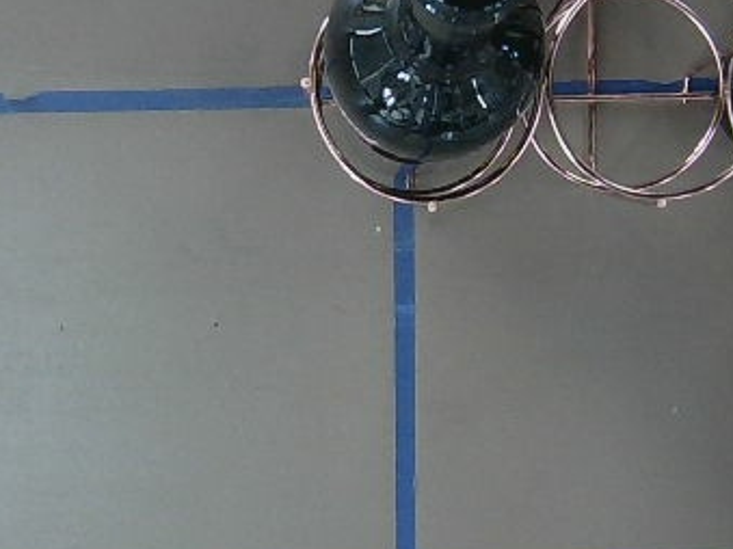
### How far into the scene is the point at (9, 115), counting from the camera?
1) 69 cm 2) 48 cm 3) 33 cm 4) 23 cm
2

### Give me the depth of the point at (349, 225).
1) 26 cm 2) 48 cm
2

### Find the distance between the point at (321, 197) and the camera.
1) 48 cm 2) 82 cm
1

